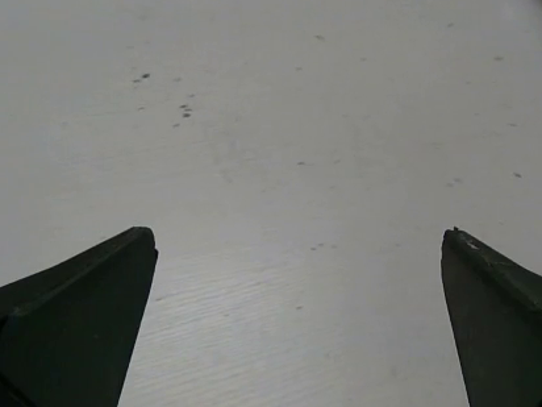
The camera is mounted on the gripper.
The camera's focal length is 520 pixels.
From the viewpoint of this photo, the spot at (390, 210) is 43.3 centimeters away.
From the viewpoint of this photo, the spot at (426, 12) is 57.0 centimeters away.
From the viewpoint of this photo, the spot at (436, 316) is 39.2 centimeters away.
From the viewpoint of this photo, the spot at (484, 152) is 48.1 centimeters away.
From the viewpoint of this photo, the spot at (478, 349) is 11.3 centimeters away.
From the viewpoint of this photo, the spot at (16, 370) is 8.7 centimeters away.
